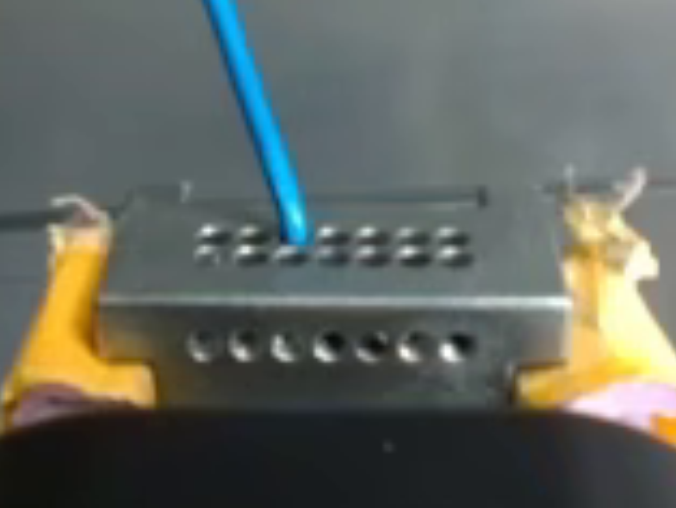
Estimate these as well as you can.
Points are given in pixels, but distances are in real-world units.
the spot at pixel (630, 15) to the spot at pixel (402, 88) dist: 2.0 inches.
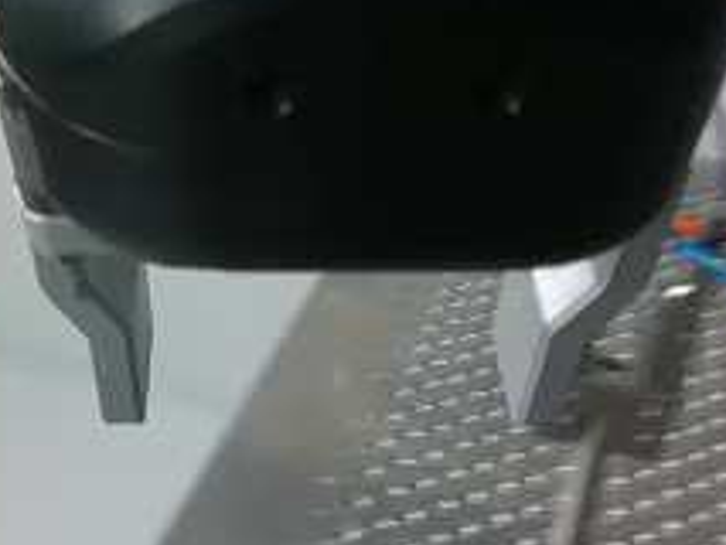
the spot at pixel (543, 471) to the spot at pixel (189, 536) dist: 5.8 inches.
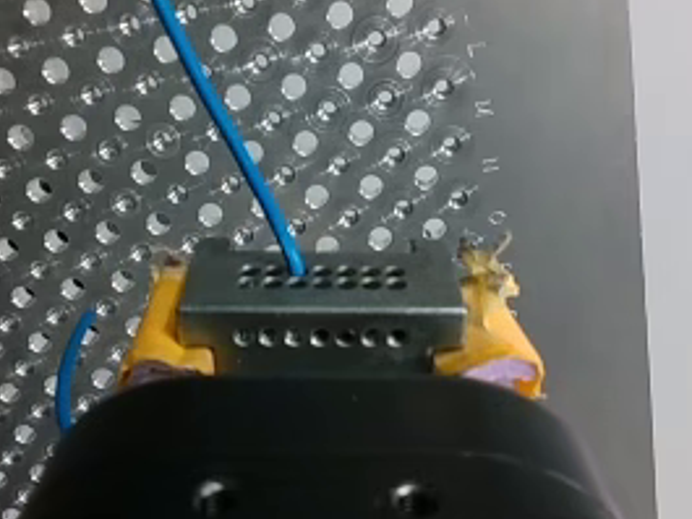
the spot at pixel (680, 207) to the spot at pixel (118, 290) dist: 9.0 inches.
